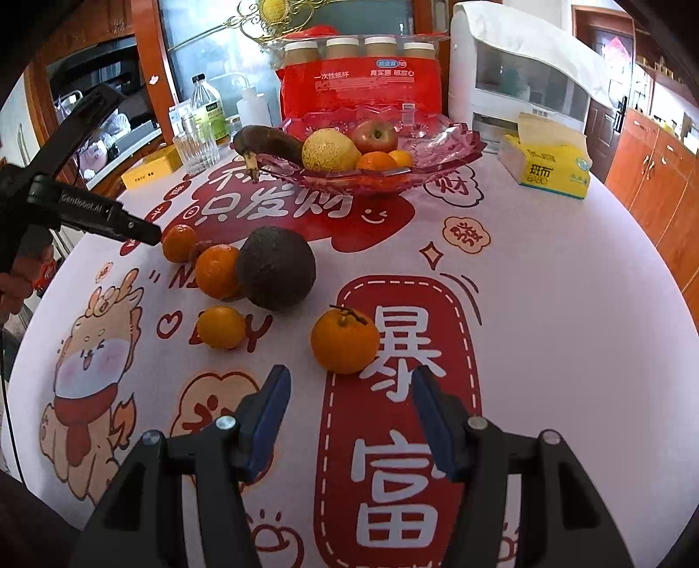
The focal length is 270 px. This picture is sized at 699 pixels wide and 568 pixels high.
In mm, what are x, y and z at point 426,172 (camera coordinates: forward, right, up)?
(183, 58, 99)

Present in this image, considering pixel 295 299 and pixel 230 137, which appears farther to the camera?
pixel 230 137

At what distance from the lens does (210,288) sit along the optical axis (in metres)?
0.185

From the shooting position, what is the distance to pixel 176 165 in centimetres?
45.1

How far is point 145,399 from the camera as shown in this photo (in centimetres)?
15.2

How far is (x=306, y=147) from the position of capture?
24.4 cm

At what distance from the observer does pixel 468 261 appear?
0.700ft

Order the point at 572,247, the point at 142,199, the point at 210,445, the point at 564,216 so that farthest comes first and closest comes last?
the point at 142,199, the point at 564,216, the point at 572,247, the point at 210,445

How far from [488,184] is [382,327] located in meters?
0.264

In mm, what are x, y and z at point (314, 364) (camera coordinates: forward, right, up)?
(168, -23, -41)

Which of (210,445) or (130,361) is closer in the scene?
(210,445)

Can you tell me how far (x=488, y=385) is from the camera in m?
0.148

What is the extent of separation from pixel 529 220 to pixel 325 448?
11.97 inches

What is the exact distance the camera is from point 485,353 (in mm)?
162

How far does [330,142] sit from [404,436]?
0.856 feet

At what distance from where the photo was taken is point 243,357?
17.3cm

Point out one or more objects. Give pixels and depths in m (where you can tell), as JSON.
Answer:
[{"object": "pink glass bowl", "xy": [454, 148]}, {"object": "counter", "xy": [568, 328], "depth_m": 0.164}]

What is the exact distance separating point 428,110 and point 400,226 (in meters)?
0.301
